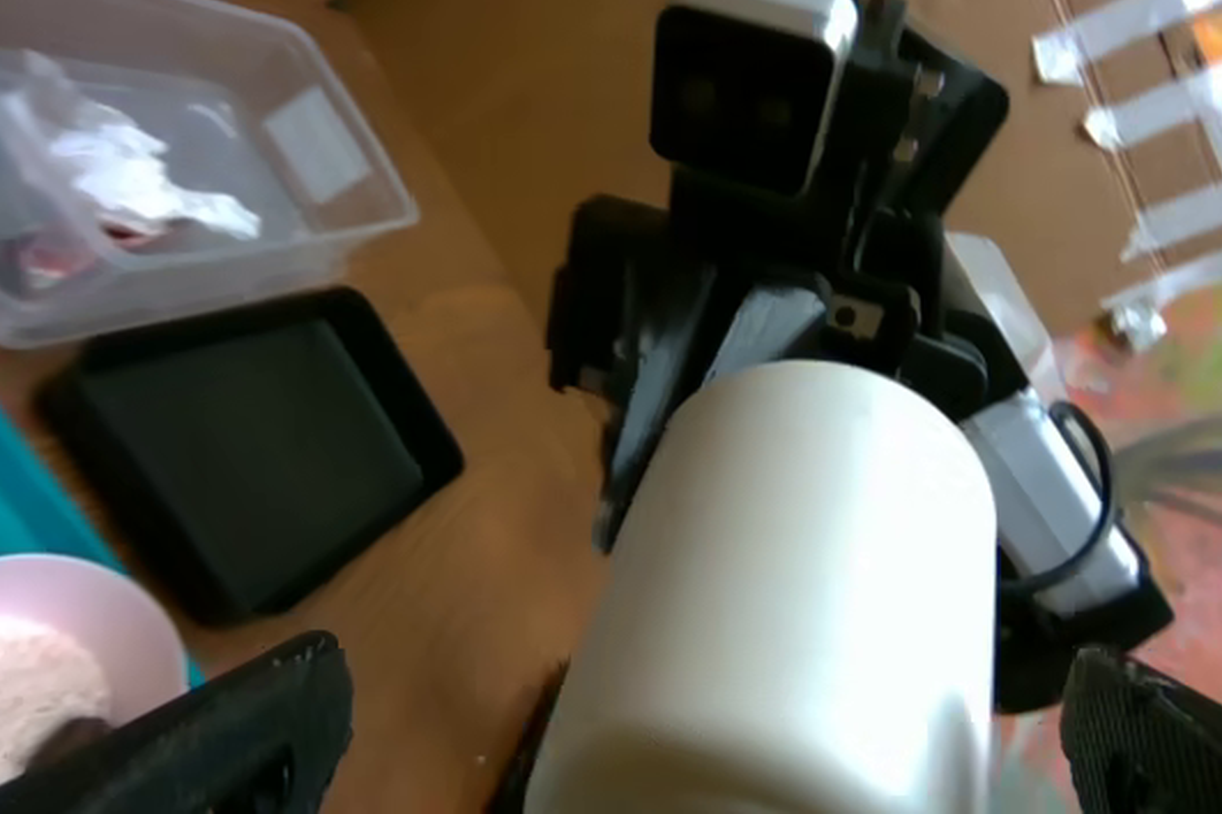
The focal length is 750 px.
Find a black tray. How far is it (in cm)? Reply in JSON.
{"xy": [249, 449], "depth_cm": 50.8}
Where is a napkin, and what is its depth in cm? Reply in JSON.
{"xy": [109, 152], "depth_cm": 45.7}
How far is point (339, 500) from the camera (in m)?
0.560
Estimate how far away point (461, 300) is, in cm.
86.7
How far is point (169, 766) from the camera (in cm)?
6.4
